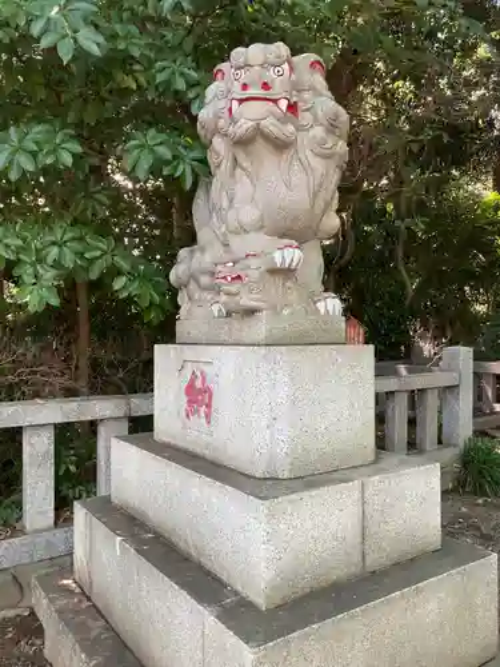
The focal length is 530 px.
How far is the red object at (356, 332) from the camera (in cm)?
220.7
